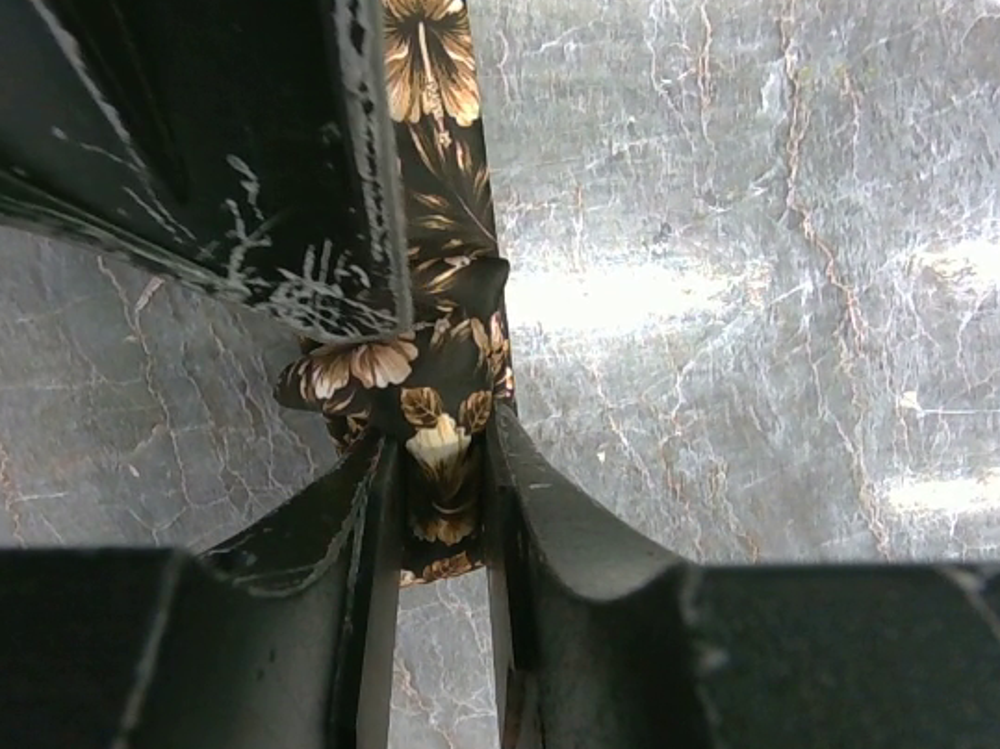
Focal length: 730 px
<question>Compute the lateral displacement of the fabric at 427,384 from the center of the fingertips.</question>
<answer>left: 0.2 cm</answer>
